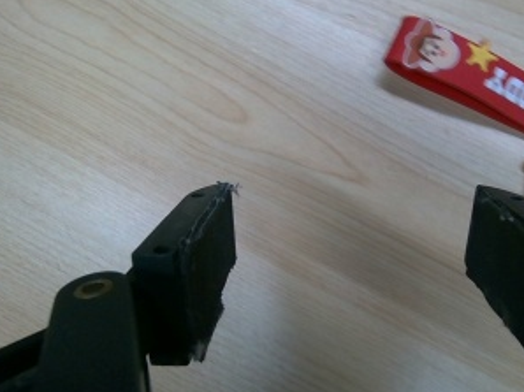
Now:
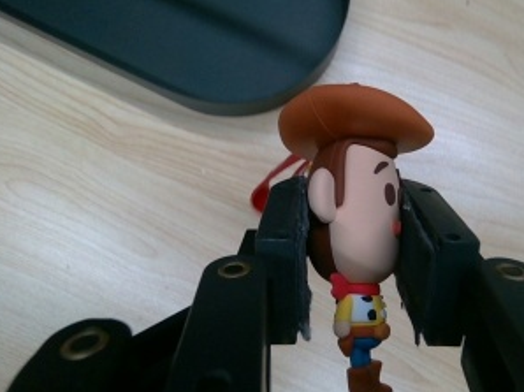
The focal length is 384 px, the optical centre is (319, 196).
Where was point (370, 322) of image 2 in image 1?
moved
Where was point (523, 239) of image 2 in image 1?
out of view
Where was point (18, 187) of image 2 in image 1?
[36, 6]
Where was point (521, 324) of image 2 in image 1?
on the gripper
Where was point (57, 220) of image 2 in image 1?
[92, 59]
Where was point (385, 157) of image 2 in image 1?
moved
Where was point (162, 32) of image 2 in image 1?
out of view
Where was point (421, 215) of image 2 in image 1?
on the gripper
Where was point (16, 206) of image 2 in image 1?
[33, 36]
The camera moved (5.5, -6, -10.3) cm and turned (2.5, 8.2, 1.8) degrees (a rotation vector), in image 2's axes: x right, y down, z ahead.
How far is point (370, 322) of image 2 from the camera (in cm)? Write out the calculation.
In image 1: it moved, so can't triangulate
Depth by eye ≈ 8.4 cm
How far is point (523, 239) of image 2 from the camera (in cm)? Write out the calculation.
In image 1: out of view, so can't triangulate
Depth by eye ≈ 26.4 cm
